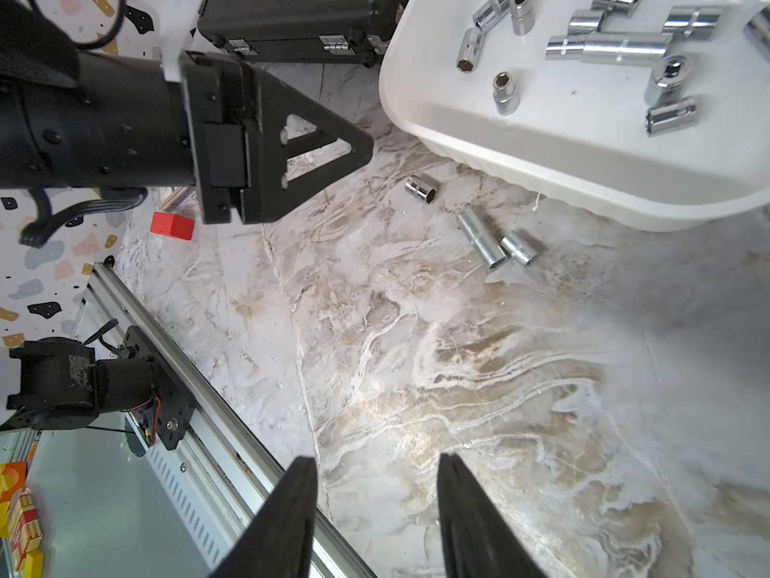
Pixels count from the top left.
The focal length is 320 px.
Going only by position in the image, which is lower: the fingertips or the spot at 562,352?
the fingertips

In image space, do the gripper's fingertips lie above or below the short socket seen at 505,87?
below

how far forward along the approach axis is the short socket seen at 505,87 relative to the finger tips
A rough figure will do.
0.21 m

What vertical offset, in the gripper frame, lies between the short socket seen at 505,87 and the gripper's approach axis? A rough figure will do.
0.10 m up

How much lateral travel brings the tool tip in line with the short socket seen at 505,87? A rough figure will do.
0.09 m to the right

